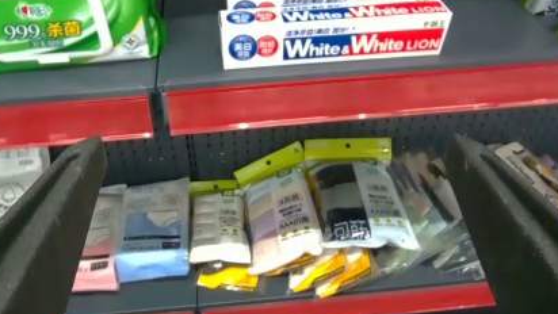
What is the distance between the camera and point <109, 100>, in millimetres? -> 392
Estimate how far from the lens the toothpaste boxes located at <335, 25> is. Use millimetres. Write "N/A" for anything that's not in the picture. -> 410
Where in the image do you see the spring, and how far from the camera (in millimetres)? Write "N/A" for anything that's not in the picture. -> N/A
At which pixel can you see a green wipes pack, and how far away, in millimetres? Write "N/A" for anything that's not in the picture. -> <44, 4>, 370 mm
